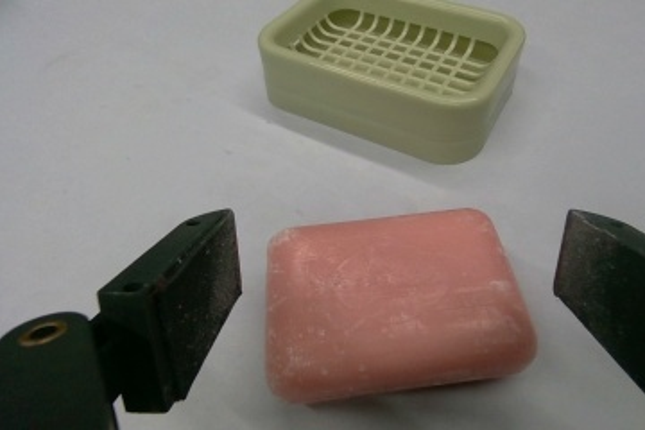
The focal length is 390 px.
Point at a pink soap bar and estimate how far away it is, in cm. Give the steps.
Position in the image: (398, 316)
Edges: (267, 319), (516, 288)
Span in the image = √((516 - 267)² + (319 - 288)²) = 251 px
Actual span ≈ 7.2 cm
Depth = focal length · actual span / span in the image = 390 · 7.2 / 251 = 11.2 cm
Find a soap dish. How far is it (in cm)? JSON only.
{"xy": [393, 68], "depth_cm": 20.1}
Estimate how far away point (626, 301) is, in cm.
7.5
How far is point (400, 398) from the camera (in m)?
0.123
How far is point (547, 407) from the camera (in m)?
0.120
